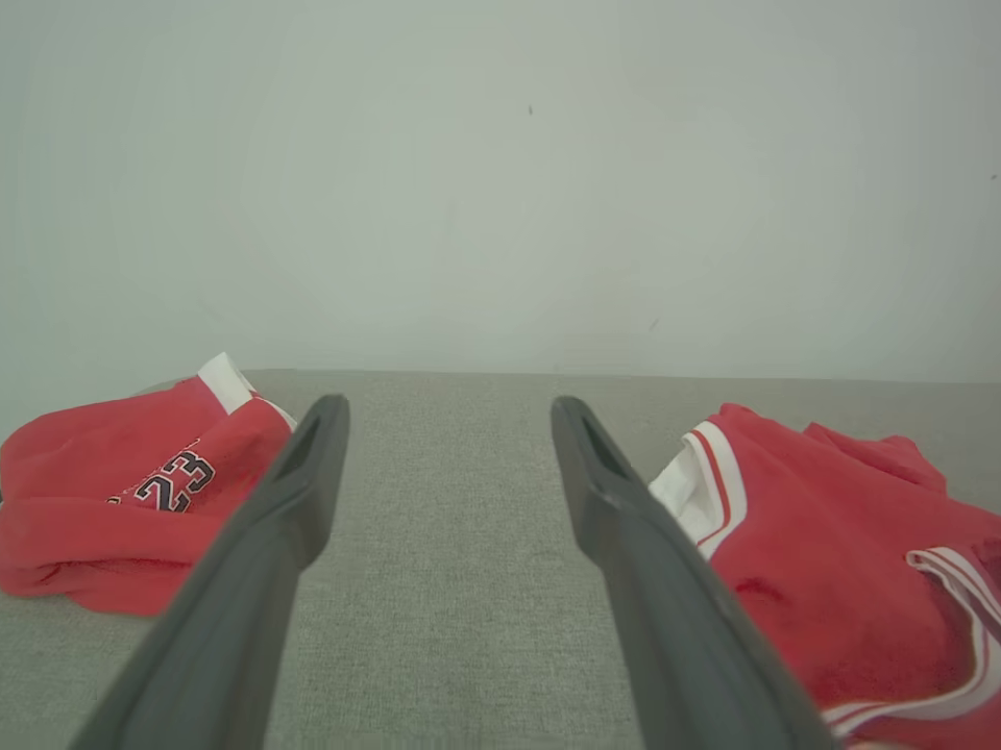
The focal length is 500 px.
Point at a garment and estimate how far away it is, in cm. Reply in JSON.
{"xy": [108, 527], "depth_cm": 24.0}
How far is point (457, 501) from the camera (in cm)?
30.6
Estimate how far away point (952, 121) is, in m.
0.519
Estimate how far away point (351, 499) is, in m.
0.310
